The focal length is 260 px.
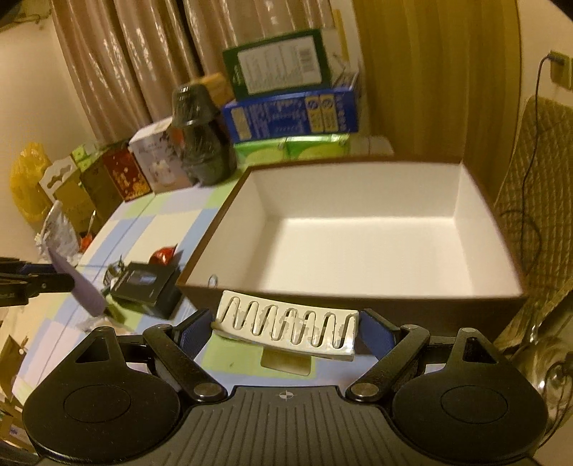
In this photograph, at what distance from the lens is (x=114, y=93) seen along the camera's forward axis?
4.407 ft

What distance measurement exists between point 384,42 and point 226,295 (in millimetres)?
684

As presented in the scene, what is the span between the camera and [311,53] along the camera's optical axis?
38.4cm

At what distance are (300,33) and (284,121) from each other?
0.610ft

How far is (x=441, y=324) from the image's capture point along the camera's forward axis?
0.673ft

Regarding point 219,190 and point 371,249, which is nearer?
point 371,249

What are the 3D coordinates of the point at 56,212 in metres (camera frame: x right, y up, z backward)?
(-1.111, 0.177, -0.944)

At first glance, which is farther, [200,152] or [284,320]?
[200,152]

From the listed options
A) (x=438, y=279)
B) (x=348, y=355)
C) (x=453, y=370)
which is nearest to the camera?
(x=453, y=370)

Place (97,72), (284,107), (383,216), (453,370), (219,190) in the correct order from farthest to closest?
1. (97,72)
2. (219,190)
3. (284,107)
4. (383,216)
5. (453,370)

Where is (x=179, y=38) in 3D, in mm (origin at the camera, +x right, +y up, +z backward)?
(-599, 1194, -1087)

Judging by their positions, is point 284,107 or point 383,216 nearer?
point 383,216

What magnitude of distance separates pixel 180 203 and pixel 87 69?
66.53 inches

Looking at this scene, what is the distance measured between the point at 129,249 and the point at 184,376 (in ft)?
1.92

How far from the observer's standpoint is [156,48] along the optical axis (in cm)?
112.6

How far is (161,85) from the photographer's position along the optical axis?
1.31 meters

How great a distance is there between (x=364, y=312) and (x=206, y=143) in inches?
22.32

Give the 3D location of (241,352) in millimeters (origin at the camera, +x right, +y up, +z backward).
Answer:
(-55, -130, -318)

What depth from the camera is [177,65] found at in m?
1.22

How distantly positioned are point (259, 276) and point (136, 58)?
1667 millimetres

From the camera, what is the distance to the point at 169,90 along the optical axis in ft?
4.43

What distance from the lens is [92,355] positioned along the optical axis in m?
0.07

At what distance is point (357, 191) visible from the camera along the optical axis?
0.41 meters
